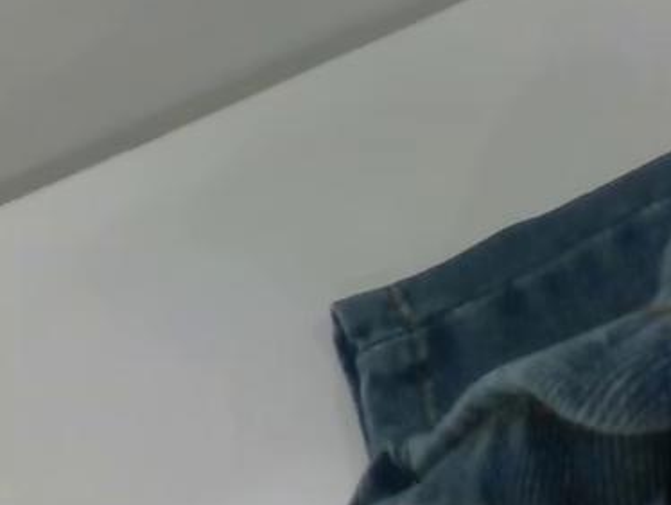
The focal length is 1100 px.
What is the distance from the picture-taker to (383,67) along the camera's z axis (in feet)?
1.12

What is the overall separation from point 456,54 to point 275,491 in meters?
0.14

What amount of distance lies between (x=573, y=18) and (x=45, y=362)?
7.46 inches

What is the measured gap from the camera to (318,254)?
32.0 cm

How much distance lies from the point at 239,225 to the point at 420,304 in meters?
0.06

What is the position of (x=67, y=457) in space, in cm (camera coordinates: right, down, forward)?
(-7.4, 5.6, 30.7)

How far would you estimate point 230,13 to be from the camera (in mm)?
374

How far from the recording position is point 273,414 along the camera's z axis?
0.30 metres

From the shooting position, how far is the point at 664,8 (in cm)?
33.7

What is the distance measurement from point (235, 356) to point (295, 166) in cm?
6.2

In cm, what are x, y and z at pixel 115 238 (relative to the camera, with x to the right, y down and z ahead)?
(-6.6, -0.4, 33.2)

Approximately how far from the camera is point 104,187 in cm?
33.9

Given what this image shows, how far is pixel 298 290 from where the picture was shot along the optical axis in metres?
0.32

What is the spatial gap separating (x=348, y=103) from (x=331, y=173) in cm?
2.5

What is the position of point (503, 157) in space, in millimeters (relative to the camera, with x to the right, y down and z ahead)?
(50, -28, 324)

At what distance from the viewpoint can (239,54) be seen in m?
0.37

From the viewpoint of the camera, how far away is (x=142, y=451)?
0.999 feet

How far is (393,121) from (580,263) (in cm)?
7.3
